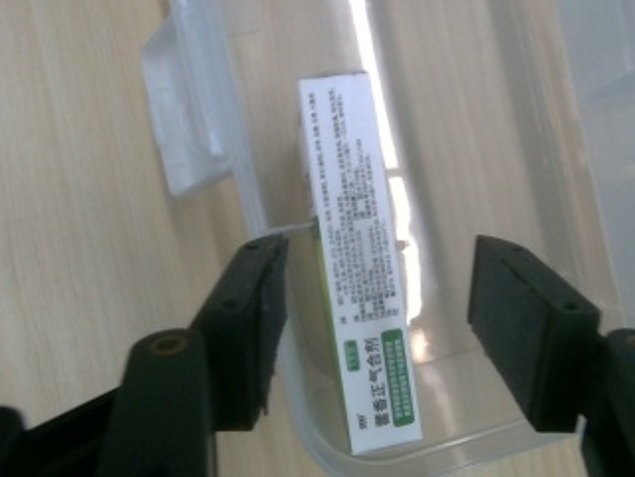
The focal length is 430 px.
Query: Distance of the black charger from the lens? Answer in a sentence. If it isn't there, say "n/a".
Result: n/a
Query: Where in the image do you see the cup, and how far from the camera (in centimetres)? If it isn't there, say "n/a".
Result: n/a
